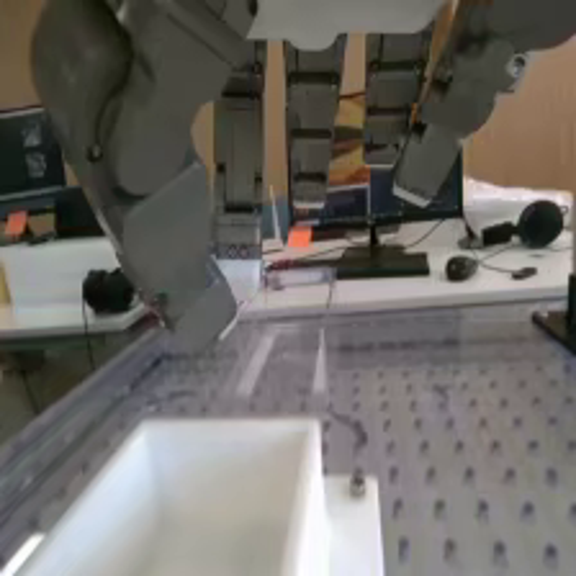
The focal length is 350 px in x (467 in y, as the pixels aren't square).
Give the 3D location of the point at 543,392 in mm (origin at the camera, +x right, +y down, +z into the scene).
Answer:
(214, 67, 296)

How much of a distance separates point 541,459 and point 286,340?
28.9cm

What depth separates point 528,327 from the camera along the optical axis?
407 mm

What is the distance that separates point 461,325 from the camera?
1.432 ft

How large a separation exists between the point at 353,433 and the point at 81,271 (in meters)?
1.02

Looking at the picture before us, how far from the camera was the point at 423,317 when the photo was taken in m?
0.47

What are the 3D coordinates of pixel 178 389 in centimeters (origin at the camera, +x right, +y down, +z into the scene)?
(-12.2, 8.4, 37.9)

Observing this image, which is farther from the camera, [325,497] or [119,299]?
[119,299]

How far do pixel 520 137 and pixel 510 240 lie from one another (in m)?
1.64

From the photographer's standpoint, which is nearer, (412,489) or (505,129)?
(412,489)

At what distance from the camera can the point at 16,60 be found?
238.2 centimetres

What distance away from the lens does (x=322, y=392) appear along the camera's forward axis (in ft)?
1.12

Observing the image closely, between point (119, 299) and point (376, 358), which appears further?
point (119, 299)

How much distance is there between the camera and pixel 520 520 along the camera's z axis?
0.20 metres

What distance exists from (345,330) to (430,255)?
2.257ft

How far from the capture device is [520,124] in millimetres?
2266

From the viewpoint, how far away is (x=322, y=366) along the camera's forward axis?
381mm
